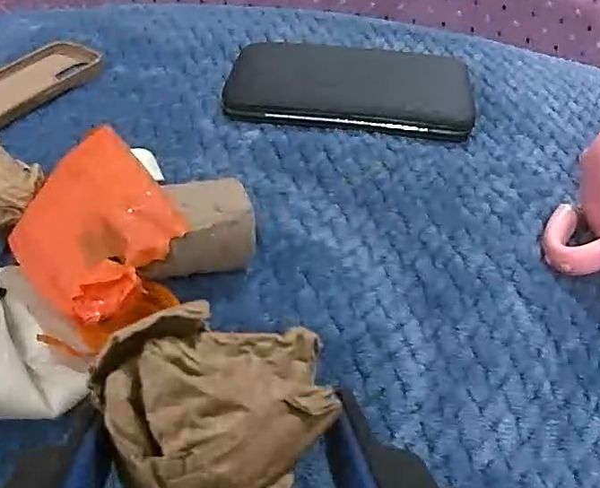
farther item, the crumpled brown paper located at (214, 414) vs the spot at pixel (571, 474):
spot at pixel (571, 474)
Euclidean distance the crumpled brown paper located at (214, 414) to the spot at pixel (346, 155) (meters):
0.216
the spot at pixel (260, 177) depth (meters):
0.290
estimated 3D distance, the spot at pixel (350, 213) to the spot at pixel (587, 207) (meters):
0.121
measured depth of the spot at pixel (455, 336) (meters):
0.213
the spot at pixel (79, 154) to the spot at pixel (260, 177) straight line (meters):
0.099
the spot at pixel (587, 207) camera distance (meters):
0.248
